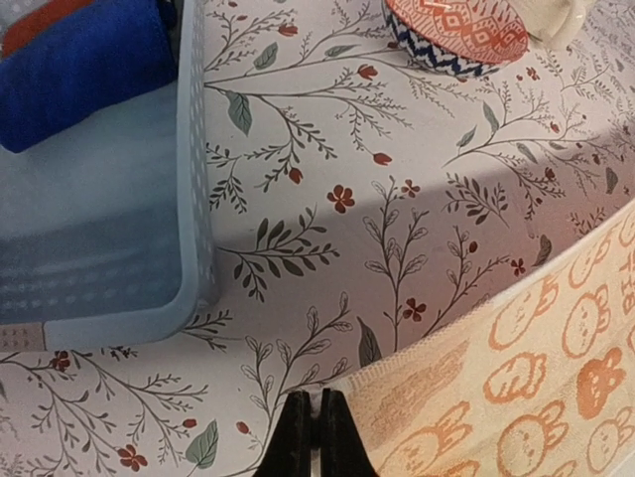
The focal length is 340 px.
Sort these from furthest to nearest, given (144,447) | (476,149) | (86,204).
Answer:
(476,149) > (86,204) > (144,447)

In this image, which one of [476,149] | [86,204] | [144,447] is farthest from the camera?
[476,149]

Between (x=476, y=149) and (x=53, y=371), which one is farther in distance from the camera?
(x=476, y=149)

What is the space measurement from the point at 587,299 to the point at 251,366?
225 millimetres

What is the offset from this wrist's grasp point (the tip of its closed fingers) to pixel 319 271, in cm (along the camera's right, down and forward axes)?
(0.3, -3.0, 9.7)

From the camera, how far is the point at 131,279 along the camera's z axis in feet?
0.588

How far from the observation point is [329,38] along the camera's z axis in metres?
0.237

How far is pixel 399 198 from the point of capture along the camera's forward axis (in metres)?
0.206

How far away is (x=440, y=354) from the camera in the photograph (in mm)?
162

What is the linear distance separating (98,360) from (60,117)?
0.161 m

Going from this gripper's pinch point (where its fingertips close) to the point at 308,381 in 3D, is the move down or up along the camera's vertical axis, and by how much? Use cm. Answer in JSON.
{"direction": "down", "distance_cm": 2.9}

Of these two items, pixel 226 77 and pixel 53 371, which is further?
pixel 226 77

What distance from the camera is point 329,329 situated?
0.600ft

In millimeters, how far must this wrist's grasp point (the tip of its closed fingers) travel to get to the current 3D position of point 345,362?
89

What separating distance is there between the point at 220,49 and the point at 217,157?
0.320ft

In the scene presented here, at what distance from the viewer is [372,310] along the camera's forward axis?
187mm

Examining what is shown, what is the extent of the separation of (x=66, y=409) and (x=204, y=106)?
22.3 cm

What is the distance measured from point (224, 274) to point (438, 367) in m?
0.129

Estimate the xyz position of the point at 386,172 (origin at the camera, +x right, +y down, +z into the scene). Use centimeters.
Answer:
(4.6, -3.9, 21.0)

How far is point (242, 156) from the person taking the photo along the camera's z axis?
0.206 meters

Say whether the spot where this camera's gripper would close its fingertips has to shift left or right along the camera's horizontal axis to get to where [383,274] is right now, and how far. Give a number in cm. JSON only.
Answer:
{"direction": "right", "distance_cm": 4.0}

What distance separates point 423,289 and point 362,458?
14.3cm

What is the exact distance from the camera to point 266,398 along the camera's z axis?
6.70 inches

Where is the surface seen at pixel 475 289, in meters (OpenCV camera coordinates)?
(0.101, 0.035, 0.194)

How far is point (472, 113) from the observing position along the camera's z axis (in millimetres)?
229

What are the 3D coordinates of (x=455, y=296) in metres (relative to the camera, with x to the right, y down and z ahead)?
(0.086, 0.038, 0.192)

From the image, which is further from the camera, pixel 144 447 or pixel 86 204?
pixel 86 204
